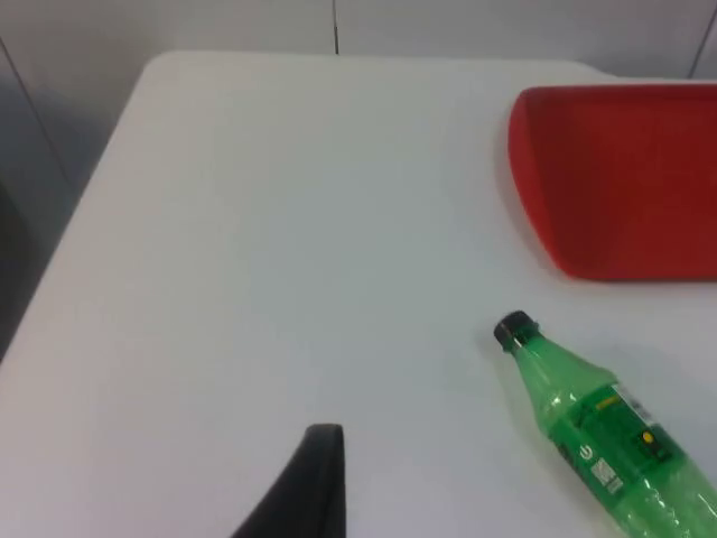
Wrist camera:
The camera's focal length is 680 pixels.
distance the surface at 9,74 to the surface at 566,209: 66.3 centimetres
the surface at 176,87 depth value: 74.3 centimetres
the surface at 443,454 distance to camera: 47.4 centimetres
